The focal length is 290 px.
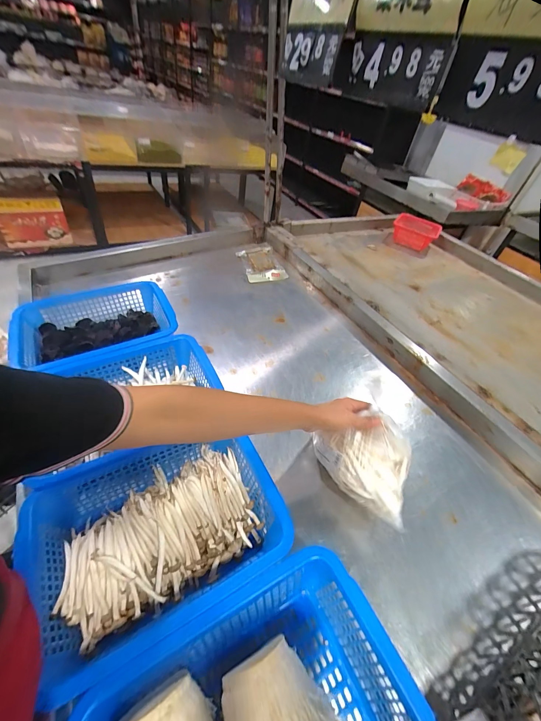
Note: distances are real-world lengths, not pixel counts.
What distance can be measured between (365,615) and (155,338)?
1.772ft

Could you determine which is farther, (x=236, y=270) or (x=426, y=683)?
(x=236, y=270)

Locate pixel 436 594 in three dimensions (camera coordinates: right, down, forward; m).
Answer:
(0.237, 0.333, 0.420)

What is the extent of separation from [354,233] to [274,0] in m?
0.77

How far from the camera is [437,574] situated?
1.430 ft

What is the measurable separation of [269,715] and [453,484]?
1.418 feet

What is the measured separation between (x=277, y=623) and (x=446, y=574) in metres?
0.26

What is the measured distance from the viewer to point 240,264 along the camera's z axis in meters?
0.97

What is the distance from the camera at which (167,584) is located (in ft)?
1.28

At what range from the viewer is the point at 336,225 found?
4.140 feet

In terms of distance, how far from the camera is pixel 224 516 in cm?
42.2

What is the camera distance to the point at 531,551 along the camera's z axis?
46.4 centimetres

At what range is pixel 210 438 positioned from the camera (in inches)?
14.83

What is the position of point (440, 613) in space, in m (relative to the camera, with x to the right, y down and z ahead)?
(0.233, 0.347, 0.404)

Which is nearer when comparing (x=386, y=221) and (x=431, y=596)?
(x=431, y=596)

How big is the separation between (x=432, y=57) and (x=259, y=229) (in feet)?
2.28

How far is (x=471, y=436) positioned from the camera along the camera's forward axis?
1.962ft

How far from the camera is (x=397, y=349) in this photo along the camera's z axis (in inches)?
28.13

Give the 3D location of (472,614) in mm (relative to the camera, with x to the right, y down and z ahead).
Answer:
(278, 350, 406)

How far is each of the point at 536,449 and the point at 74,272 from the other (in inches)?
46.83

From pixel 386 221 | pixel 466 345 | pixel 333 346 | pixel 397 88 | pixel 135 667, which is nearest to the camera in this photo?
pixel 135 667

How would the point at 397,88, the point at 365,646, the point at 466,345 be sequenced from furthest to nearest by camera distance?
the point at 466,345, the point at 397,88, the point at 365,646

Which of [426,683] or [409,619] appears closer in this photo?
[426,683]
